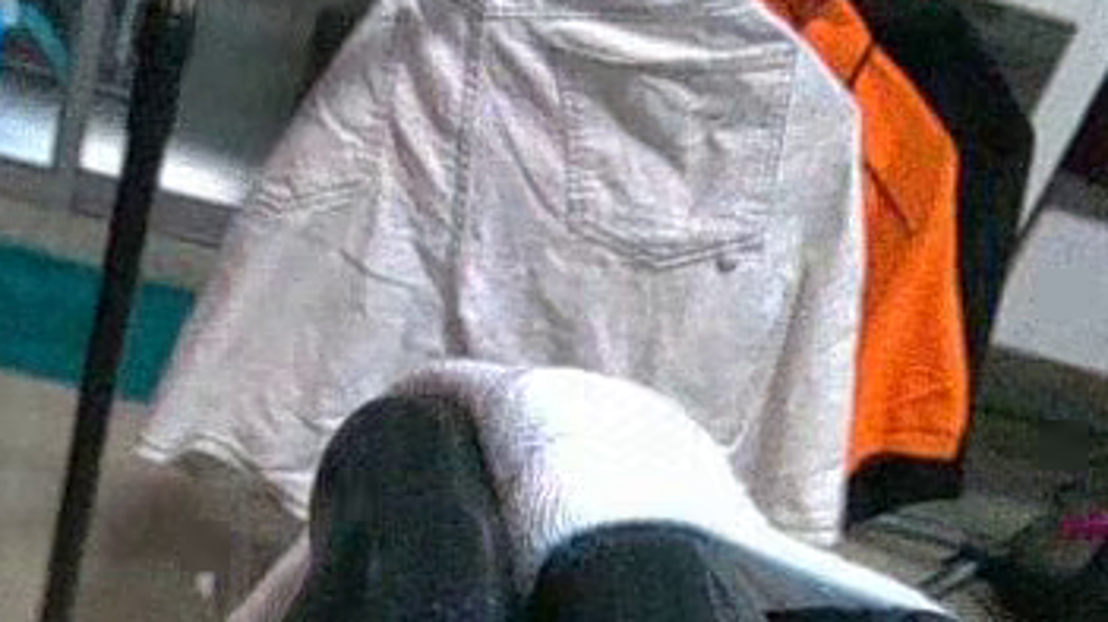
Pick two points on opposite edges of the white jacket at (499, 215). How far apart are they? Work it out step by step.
Actual size: about 42.8 cm
Edge pixels: (245, 204), (863, 231)
Apparent size = sqrt((863 - 245)^2 + (231 - 204)^2) = 619 px
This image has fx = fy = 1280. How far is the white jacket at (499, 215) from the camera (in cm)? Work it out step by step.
Distance from the camera = focal length * actual size / apparent size = 1280 * 42.8 / 619 = 88.5 cm
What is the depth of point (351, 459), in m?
0.09
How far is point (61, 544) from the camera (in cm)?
82.0
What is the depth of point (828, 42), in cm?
88.8
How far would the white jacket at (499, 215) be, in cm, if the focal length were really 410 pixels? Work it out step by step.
Distance from the camera = focal length * actual size / apparent size = 410 * 42.8 / 619 = 28.3 cm
